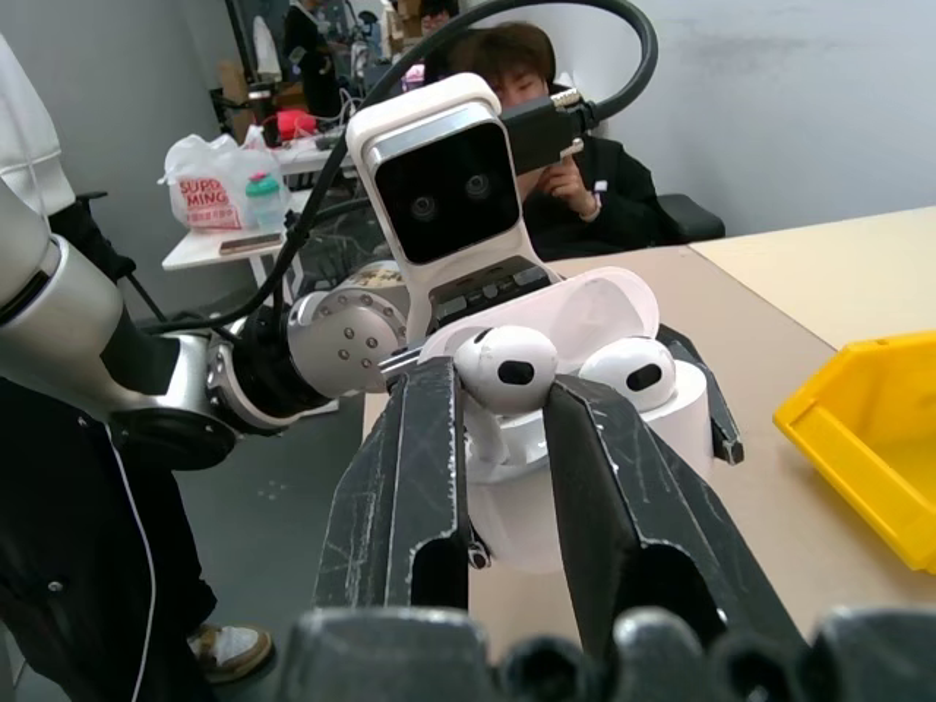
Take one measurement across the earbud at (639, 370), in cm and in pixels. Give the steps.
Physical span ≈ 1.7 cm
Edge pixels: (601, 348), (674, 391)
Apparent span = √((674 - 601)² + (391 - 348)²) = 85 px
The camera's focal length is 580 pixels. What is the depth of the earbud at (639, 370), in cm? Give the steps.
Depth = focal length · physical span / apparent span = 580 · 1.7 / 85 = 11.6 cm
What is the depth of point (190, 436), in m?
0.302
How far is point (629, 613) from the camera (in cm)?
6.3
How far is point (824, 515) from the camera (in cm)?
31.1
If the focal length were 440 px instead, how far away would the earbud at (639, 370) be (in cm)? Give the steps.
Depth = focal length · physical span / apparent span = 440 · 1.7 / 85 = 8.8 cm
